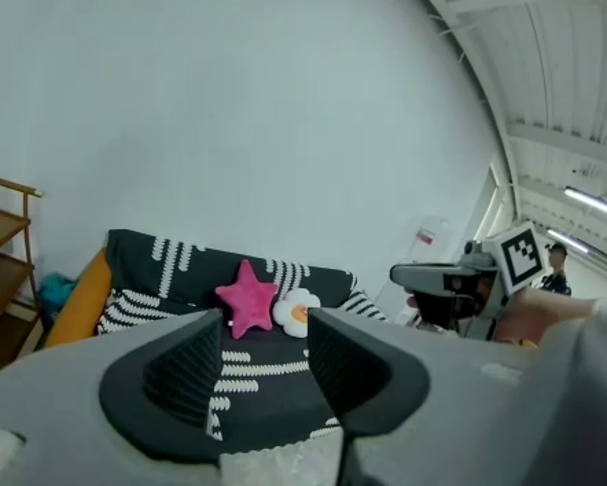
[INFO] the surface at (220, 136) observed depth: 781 mm
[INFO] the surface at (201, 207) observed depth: 886 mm
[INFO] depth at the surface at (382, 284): 1963 mm
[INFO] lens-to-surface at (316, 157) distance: 1055 mm
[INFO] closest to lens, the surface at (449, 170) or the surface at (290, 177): The surface at (290, 177)
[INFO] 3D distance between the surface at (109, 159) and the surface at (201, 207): 468 mm
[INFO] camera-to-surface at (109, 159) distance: 590 mm
